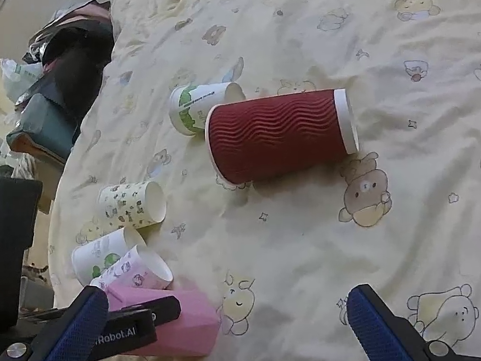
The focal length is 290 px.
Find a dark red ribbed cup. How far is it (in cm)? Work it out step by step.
Location: (261, 139)
Endpoints: (274, 96), (288, 172)
Size in pixels = √((288 - 274)² + (172 - 96)²) = 77 px
Actual size ≈ 7.1 cm
Distance = focal length × actual size / size in pixels = 290 × 7.1 / 77 = 26.7 cm
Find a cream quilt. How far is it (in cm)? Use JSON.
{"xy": [429, 4], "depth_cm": 23.2}
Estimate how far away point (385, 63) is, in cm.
25.2
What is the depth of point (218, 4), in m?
0.593
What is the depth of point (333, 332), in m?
0.183
